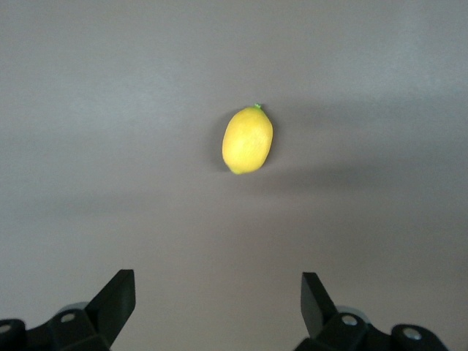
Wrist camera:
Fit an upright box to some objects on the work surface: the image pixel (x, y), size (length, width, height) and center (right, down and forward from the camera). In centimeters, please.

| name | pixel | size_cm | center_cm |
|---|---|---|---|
| yellow lemon | [248, 137] | [8.8, 5.9, 4.9] | [1.8, -4.9, 38.0] |

